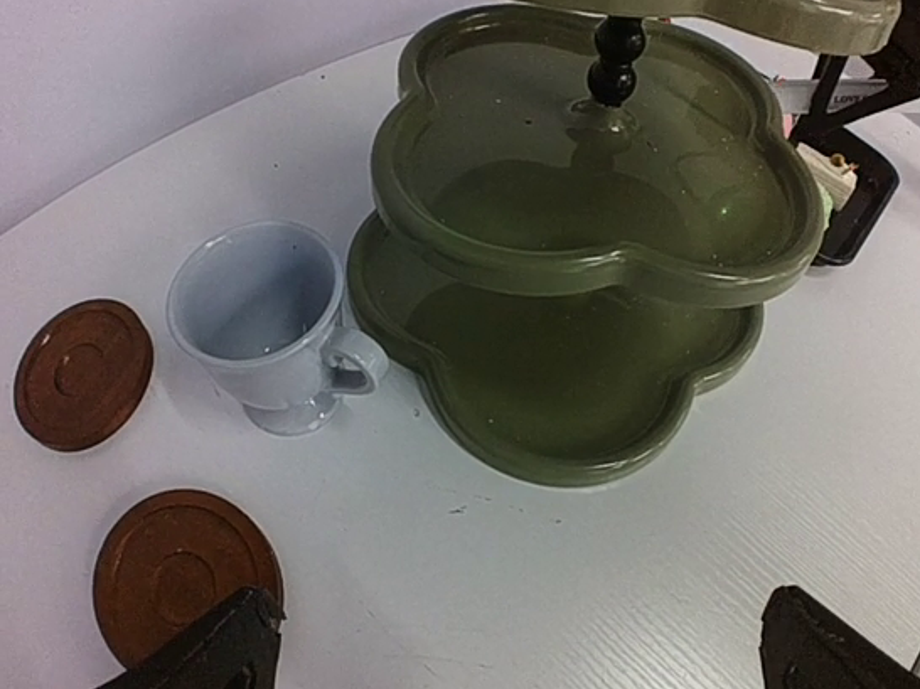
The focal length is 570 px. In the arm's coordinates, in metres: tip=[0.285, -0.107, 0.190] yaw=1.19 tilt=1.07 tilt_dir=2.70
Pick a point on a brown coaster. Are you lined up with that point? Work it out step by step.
Brown coaster: at (181, 551)
Spot straight below the gripper: (480, 668)
Error right in the image ≈ -0.160 m
Error up in the image ≈ 0.041 m
Image right, in the arm's axes = (cos(yaw), sin(yaw)) = (cos(1.19), sin(1.19)) = (0.372, 0.928)
Image up, in the arm's axes = (-sin(yaw), cos(yaw)) = (-0.928, 0.372)
Move = error right × image right + error up × image up = -0.160 × (0.372, 0.928) + 0.041 × (-0.928, 0.372) = (-0.098, -0.133) m
Target = tip + move = (0.285, -0.107) + (-0.098, -0.133) = (0.187, -0.240) m
Distance to move = √((-0.098)² + (-0.133)²) = 0.165 m
Lined up (within 0.02 m)? 0.165 ≥ 0.02, so no
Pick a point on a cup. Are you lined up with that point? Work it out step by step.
Cup: at (256, 295)
Spot straight below the gripper: (480, 668)
Error right in the image ≈ -0.132 m
Error up in the image ≈ 0.173 m
Image right, in the arm's axes = (cos(yaw), sin(yaw)) = (cos(1.19), sin(1.19)) = (0.372, 0.928)
Image up, in the arm's axes = (-sin(yaw), cos(yaw)) = (-0.928, 0.372)
Move = error right × image right + error up × image up = -0.132 × (0.372, 0.928) + 0.173 × (-0.928, 0.372) = (-0.210, -0.058) m
Target = tip + move = (0.285, -0.107) + (-0.210, -0.058) = (0.075, -0.165) m
Distance to move = √((-0.210)² + (-0.058)²) = 0.218 m
Lined up (within 0.02 m)? 0.218 ≥ 0.02, so no
